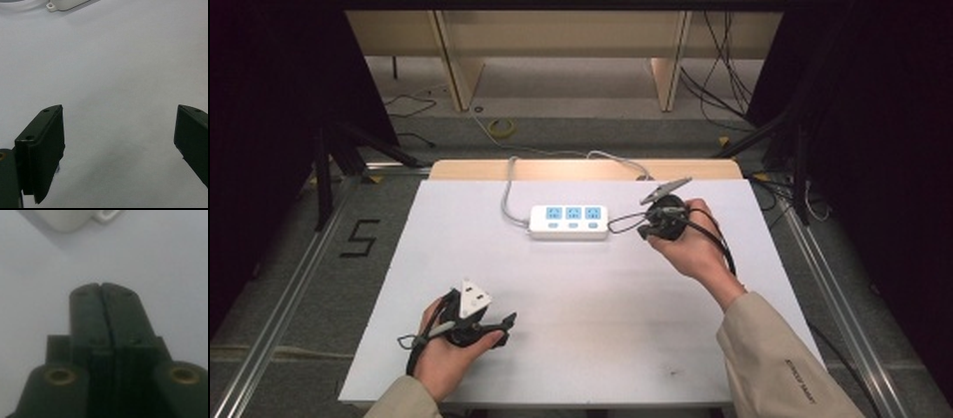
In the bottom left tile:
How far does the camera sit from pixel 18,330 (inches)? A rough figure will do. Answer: Approximately 8 inches
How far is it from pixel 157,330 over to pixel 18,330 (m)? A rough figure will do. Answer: Approximately 0.08 metres
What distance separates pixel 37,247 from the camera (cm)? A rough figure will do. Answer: Approximately 22 centimetres
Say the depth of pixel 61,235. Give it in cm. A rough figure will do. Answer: Approximately 22 centimetres
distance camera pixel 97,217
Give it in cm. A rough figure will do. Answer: Approximately 22 centimetres
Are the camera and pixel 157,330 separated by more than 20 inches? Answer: No
